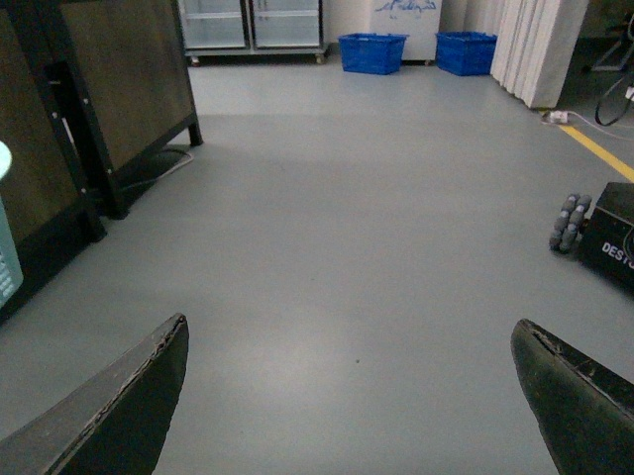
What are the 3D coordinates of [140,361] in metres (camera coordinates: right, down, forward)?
(-0.035, 0.024, 0.078)

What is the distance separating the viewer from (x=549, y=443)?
85 mm

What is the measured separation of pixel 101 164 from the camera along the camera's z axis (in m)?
1.134

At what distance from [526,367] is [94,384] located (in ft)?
0.305

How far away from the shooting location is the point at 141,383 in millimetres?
75

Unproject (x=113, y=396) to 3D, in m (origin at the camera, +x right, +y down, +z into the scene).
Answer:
(-0.036, 0.027, 0.069)

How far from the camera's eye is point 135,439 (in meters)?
0.075

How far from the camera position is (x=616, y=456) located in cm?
6.9

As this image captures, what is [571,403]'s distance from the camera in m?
0.078

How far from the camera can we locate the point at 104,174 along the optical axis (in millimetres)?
1150

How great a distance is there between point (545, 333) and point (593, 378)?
0.015 meters

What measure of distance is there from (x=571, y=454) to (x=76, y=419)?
0.305ft

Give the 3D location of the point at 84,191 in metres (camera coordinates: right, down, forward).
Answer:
(-0.636, -0.139, 1.070)

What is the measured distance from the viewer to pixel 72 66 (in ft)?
3.313

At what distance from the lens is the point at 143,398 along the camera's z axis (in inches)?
3.01

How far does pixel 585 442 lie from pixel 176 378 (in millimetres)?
86
